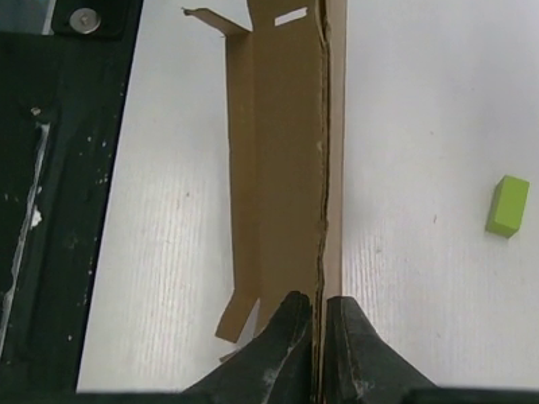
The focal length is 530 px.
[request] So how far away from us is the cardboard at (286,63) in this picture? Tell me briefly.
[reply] That's 0.277 m.
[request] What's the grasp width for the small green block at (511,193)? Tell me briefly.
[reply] My estimate is 0.029 m.
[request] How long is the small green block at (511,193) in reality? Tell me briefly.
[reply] Estimated 0.054 m.
